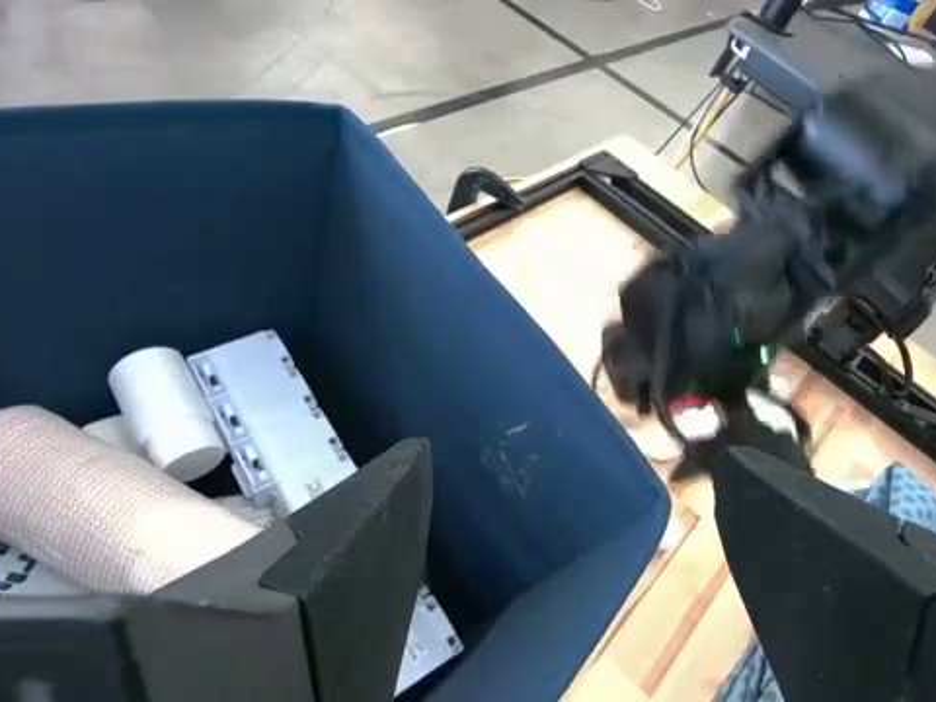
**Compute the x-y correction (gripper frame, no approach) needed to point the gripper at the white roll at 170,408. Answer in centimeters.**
Left 20.3 centimeters and down 9.1 centimeters

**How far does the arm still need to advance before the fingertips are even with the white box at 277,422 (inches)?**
9.0 inches

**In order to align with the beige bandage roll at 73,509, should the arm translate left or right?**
Left

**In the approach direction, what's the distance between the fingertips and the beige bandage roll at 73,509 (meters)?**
0.158 meters

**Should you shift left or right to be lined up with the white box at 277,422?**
Left

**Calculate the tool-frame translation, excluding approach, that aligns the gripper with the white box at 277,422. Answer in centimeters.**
Left 14.7 centimeters and down 10.3 centimeters

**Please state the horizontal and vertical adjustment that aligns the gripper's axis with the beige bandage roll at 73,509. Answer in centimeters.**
Left 22.1 centimeters and down 11.5 centimeters

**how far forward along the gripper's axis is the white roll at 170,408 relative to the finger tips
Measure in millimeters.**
222 millimeters

